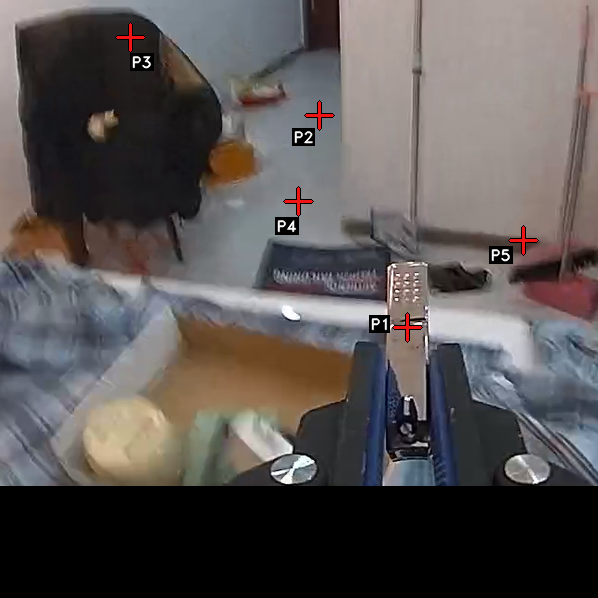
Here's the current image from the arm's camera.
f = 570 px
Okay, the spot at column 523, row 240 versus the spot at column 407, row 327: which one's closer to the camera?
the spot at column 407, row 327
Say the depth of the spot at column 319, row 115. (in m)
3.3 m
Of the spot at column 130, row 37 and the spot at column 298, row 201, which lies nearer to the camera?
the spot at column 130, row 37
